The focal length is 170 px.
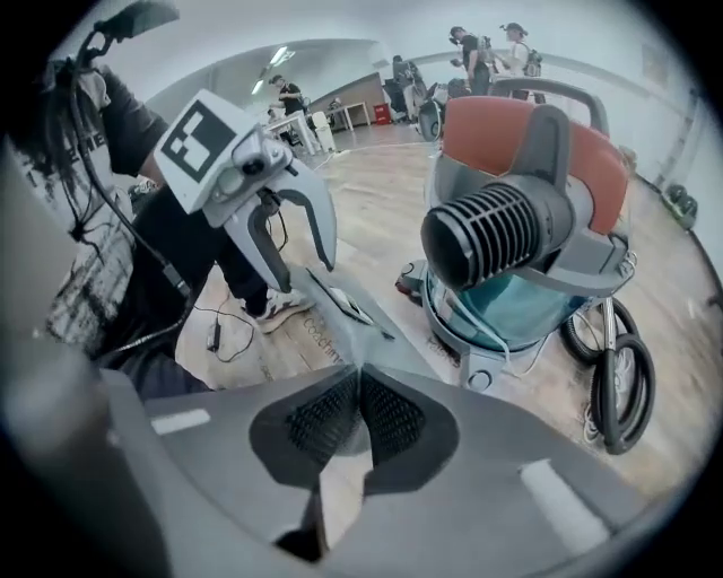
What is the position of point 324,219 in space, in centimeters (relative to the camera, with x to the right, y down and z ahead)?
(-3.7, -6.3, 16.5)

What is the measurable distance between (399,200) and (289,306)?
0.72 metres

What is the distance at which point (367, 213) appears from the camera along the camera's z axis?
0.81m

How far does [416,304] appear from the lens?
46.4 cm

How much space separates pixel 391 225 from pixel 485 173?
24.05 inches

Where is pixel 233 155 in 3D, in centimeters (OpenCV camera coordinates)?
(-10.4, -10.2, 10.0)

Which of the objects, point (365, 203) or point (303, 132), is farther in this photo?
point (303, 132)

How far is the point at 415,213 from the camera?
71.9 cm

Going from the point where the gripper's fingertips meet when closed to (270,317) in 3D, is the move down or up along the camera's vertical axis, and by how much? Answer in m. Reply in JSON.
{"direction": "down", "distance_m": 0.059}

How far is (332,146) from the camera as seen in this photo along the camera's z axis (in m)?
2.25

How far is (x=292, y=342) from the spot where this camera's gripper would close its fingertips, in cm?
45.4

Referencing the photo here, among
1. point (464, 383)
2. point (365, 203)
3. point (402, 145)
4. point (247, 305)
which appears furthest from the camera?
point (402, 145)

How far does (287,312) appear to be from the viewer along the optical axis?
521 millimetres

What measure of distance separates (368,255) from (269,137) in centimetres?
52.2

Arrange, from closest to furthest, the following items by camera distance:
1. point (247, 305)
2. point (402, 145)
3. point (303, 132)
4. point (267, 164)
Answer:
1. point (267, 164)
2. point (247, 305)
3. point (402, 145)
4. point (303, 132)

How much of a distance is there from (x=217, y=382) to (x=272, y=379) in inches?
10.86

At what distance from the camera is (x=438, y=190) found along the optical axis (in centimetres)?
17.8

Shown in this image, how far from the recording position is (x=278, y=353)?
474 millimetres

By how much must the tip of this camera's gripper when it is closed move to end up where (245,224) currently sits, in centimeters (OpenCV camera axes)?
(-10.3, -10.7, 3.3)

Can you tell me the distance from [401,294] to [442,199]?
0.35 metres

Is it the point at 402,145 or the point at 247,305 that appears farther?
the point at 402,145

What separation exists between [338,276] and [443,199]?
467mm

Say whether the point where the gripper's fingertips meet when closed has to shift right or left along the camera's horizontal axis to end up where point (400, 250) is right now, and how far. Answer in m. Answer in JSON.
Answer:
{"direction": "right", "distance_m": 0.148}

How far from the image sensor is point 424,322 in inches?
16.78

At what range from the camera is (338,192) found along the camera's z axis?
1.08 meters

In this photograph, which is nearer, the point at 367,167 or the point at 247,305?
the point at 247,305

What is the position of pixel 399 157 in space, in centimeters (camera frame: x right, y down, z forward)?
(33.4, -109.8, 130.2)
